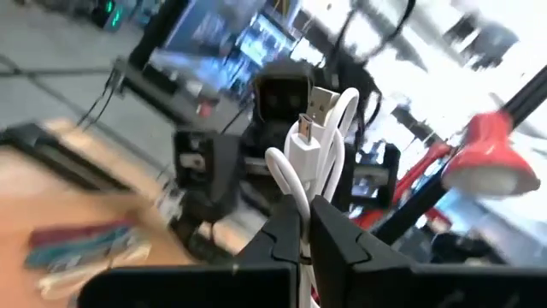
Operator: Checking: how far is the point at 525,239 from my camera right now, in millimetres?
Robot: 4115 millimetres.
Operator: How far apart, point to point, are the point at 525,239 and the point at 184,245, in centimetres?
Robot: 538.1 centimetres.
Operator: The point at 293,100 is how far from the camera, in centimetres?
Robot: 23.3 centimetres.
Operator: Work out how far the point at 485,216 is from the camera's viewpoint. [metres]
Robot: 4.227 metres.
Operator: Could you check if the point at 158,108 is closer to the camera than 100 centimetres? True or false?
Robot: True.
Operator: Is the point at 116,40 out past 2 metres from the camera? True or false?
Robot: True.
